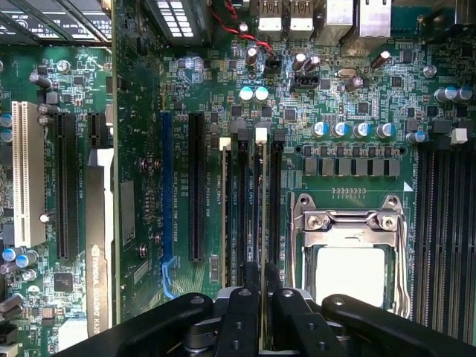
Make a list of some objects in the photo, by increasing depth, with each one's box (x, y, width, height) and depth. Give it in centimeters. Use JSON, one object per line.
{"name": "cylindrical capacitor", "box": [245, 47, 13, 19], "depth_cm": 16.9}
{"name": "white PCI slot", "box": [12, 101, 34, 147], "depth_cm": 16.9}
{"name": "cylindrical capacitor", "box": [292, 54, 14, 17], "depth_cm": 17.0}
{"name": "cylindrical capacitor", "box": [303, 56, 17, 16], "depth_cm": 17.0}
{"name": "cylindrical capacitor", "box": [344, 77, 20, 15], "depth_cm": 17.1}
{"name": "cylindrical capacitor", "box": [37, 103, 22, 12], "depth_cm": 17.2}
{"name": "cylindrical capacitor", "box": [254, 86, 14, 17], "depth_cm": 17.4}
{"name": "cylindrical capacitor", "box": [370, 51, 20, 18], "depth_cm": 17.4}
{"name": "cylindrical capacitor", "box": [434, 86, 23, 17], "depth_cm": 17.5}
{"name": "cylindrical capacitor", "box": [29, 72, 23, 18], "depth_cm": 17.6}
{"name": "cylindrical capacitor", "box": [353, 123, 17, 15], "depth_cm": 17.6}
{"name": "black RAM slot", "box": [54, 113, 24, 147], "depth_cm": 17.6}
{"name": "cylindrical capacitor", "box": [376, 123, 19, 15], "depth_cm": 17.6}
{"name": "cylindrical capacitor", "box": [311, 121, 17, 17], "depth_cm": 17.6}
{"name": "cylindrical capacitor", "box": [331, 122, 17, 16], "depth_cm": 17.7}
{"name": "cylindrical capacitor", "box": [405, 131, 21, 13], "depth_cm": 17.8}
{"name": "cylindrical capacitor", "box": [16, 250, 22, 18], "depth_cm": 17.9}
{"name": "black PCIe slot", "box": [188, 113, 17, 149], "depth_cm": 18.1}

